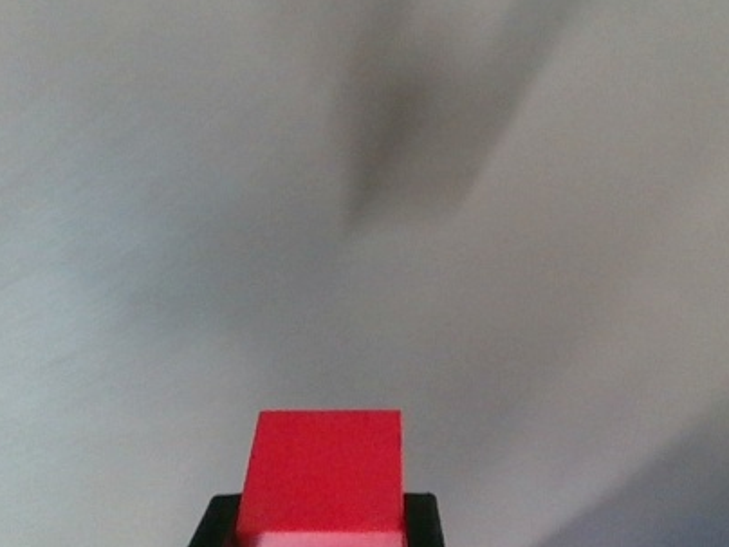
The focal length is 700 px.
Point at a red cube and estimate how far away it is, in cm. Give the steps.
Position in the image: (322, 506)
Opposite edges: (238, 519), (403, 515)
Span in pixels = √((403 − 238)² + (519 − 515)²) = 165 px
Real span ≈ 3.4 cm
Depth = focal length × real span / span in pixels = 700 × 3.4 / 165 = 14.4 cm
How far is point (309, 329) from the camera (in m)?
0.269
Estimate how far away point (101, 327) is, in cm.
25.9
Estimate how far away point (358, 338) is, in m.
0.274
